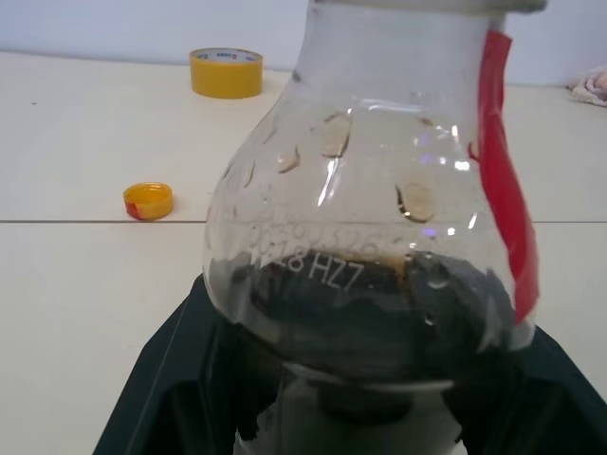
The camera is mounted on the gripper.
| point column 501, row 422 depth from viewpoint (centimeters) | 7 |
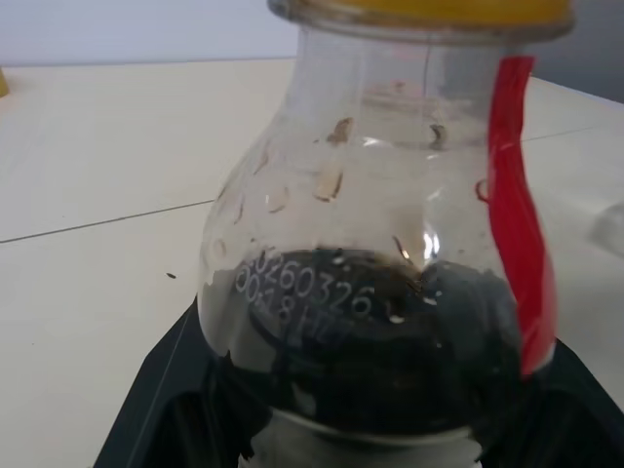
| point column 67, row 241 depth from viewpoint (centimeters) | 22 |
